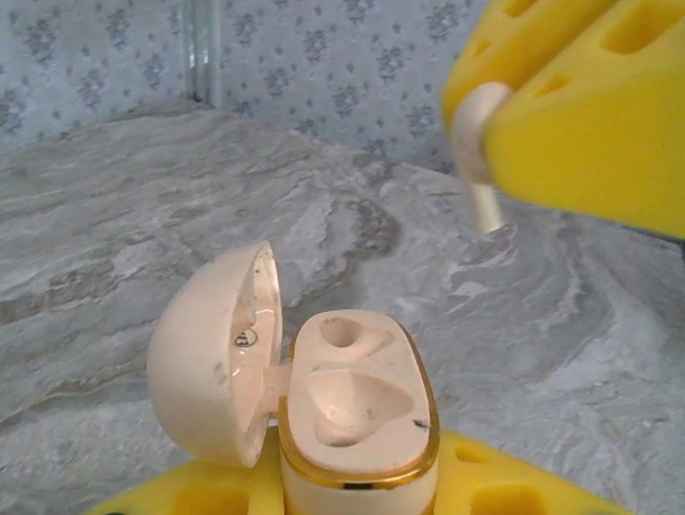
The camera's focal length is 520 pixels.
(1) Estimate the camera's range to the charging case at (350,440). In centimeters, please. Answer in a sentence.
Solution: The charging case at (350,440) lies at roughly 7.1 centimeters from the camera.
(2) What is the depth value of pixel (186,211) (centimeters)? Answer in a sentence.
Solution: The range from the camera to pixel (186,211) is 50.8 centimeters.
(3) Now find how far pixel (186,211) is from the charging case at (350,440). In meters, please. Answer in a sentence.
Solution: The distance from the charging case at (350,440) to pixel (186,211) is 0.468 meters.
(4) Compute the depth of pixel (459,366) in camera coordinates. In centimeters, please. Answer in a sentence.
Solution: From where the picture was taken, pixel (459,366) is about 37.7 centimeters away.
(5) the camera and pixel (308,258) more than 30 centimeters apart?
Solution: Yes
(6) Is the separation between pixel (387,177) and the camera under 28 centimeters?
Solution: No
